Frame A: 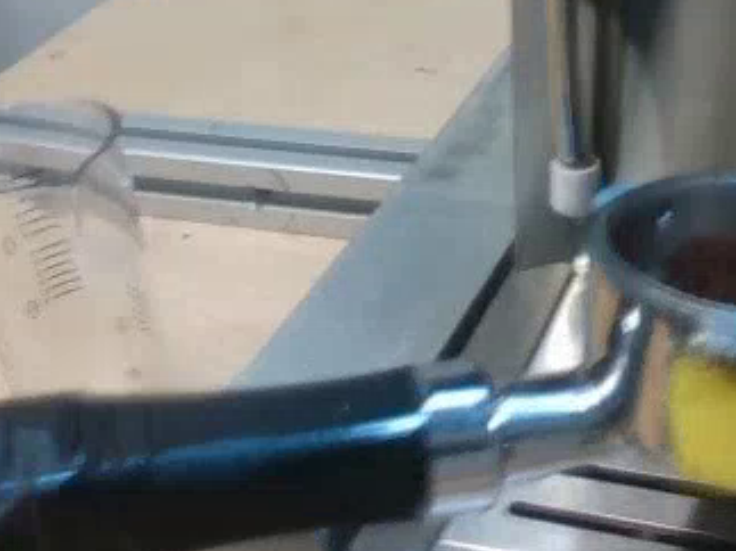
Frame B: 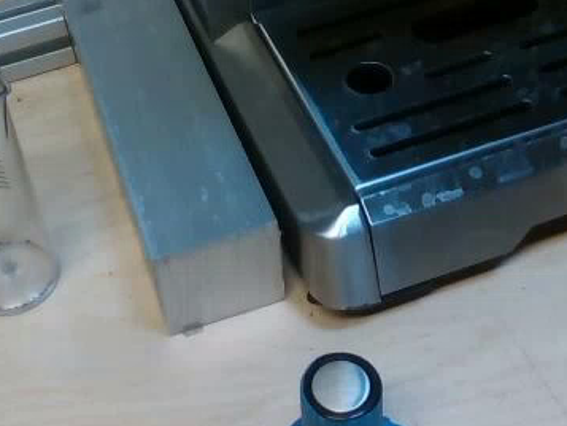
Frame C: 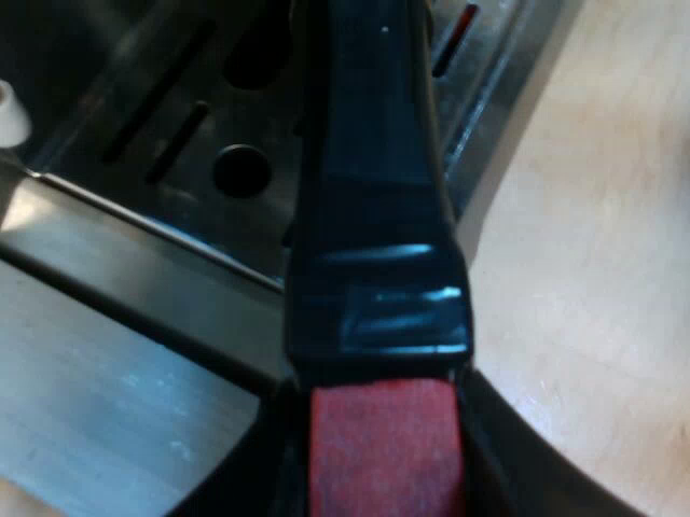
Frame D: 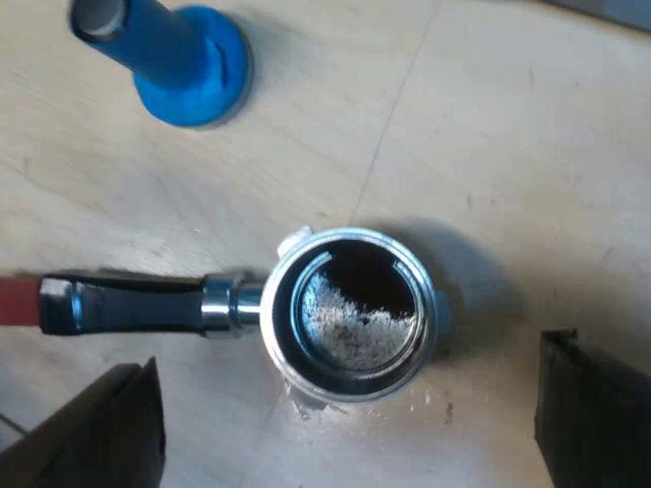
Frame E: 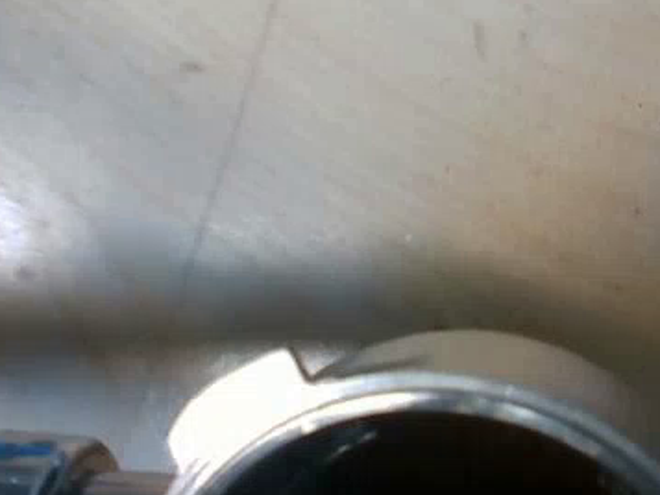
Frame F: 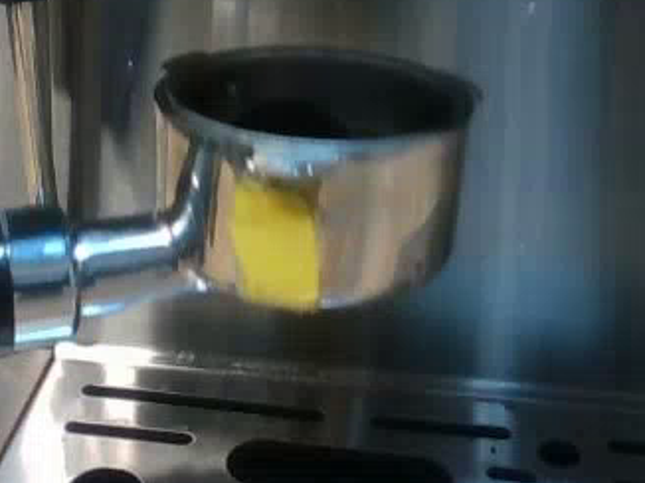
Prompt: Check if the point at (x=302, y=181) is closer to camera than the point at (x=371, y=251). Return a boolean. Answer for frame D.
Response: False

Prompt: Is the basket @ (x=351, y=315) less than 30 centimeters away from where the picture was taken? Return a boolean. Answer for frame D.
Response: True

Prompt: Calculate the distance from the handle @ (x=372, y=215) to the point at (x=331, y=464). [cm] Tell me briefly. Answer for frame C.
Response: Close to 3.5 centimeters.

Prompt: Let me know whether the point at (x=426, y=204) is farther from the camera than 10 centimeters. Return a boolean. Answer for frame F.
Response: True

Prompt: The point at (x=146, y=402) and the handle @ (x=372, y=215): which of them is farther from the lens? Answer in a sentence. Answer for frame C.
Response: The point at (x=146, y=402) is the more distant one.

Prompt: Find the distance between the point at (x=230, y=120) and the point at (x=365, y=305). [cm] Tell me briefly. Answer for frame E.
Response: Just about 4.5 centimeters.

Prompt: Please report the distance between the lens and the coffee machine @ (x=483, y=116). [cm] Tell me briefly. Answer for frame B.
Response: Around 38.4 centimeters.

